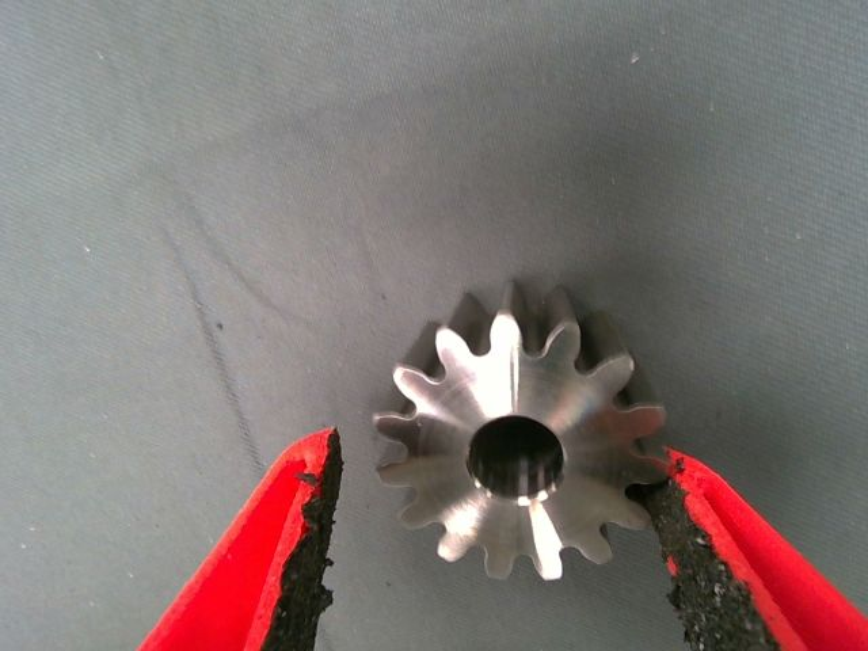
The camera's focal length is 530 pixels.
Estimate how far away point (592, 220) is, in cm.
10.6
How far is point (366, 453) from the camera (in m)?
0.13
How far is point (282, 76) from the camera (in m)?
0.10
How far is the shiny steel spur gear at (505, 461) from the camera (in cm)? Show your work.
Physical size ≈ 4.0 cm
Opposite edges: (443, 524), (616, 351)
Size in pixels = √((616 − 443)² + (524 − 351)²) = 245 px
Depth = focal length × physical size ÷ size in pixels = 530 × 4.0 ÷ 245 = 8.7 cm
